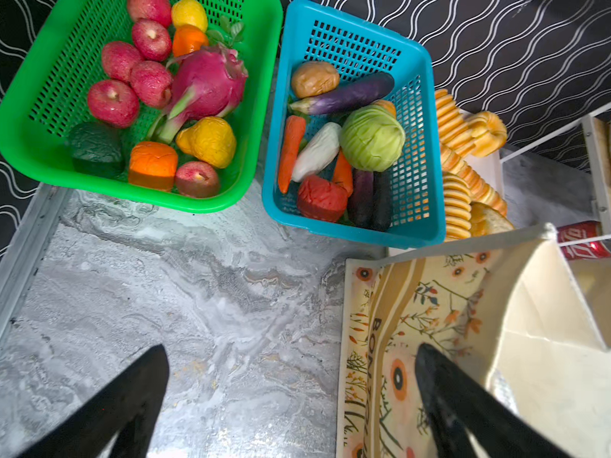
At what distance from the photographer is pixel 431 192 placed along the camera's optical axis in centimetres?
39.0

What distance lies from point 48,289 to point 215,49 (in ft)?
1.157

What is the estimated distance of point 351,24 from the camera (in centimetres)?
41.2

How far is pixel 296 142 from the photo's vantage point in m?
0.389

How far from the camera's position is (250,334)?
14.21 inches

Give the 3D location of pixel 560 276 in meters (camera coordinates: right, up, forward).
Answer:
(0.148, -0.025, 0.159)

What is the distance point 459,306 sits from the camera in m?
0.184

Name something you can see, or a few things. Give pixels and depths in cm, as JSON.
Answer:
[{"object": "green fruit basket", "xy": [258, 99], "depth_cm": 33.4}, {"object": "white radish", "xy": [316, 153], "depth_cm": 39.8}, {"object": "blue basket", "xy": [423, 118], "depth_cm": 42.7}, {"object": "carrot", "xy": [290, 151], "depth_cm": 37.8}, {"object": "cabbage", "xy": [371, 136], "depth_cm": 36.8}]

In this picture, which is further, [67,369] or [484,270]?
[67,369]

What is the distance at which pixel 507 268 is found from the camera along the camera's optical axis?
0.540 feet

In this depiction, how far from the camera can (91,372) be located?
0.976 feet

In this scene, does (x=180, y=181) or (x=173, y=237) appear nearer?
(x=180, y=181)

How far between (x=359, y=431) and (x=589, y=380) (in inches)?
10.61

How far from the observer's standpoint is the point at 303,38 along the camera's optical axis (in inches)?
16.86

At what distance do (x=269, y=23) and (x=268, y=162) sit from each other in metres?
0.235

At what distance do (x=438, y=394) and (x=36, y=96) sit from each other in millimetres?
424

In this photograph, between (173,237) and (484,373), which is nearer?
(484,373)

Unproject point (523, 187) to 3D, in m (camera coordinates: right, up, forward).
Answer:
(0.494, 0.089, 0.606)
